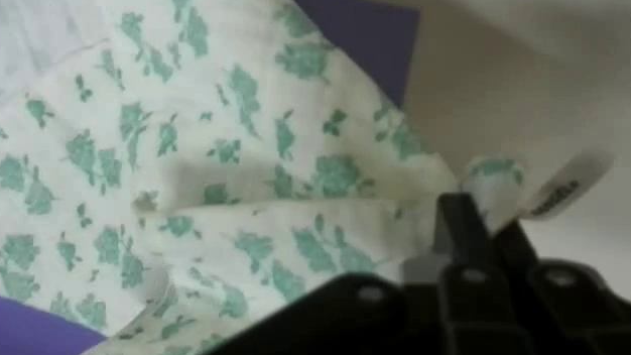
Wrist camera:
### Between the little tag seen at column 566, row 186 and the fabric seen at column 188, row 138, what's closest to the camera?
fabric

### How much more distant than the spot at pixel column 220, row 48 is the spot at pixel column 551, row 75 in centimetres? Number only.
7.2

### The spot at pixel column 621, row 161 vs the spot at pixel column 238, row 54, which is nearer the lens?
spot at pixel column 238, row 54

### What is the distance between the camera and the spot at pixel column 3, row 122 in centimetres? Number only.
29.4

